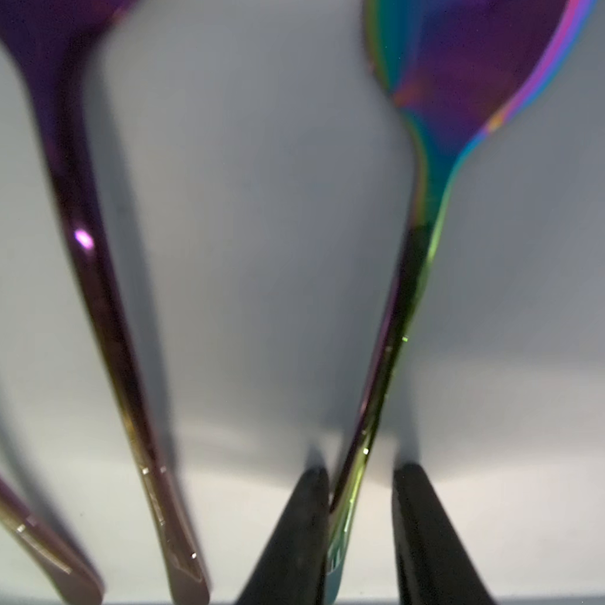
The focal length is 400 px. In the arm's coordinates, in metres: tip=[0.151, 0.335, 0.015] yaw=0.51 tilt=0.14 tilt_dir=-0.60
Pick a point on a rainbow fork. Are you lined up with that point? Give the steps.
Rainbow fork: pixel (424, 194)
Going straight down, the gripper lands at: (371, 493)
Gap right in the image ~ 0.006 m
Gap up in the image ~ 0.074 m
Image right, in the arm's axes = (cos(yaw), sin(yaw)) = (cos(0.51), sin(0.51)) = (0.873, 0.488)
Image up, in the arm's axes = (-sin(yaw), cos(yaw)) = (-0.488, 0.873)
Move = gap right * image right + gap up * image up = 0.006 * (0.873, 0.488) + 0.074 * (-0.488, 0.873) = (-0.031, 0.068) m
Target = tip + move = (0.151, 0.335) + (-0.031, 0.068) = (0.120, 0.403) m
Length of the move = sqrt((-0.031)**2 + 0.068**2) = 0.075 m
Lined up (within 0.02 m)? 0.075 >= 0.02, so no
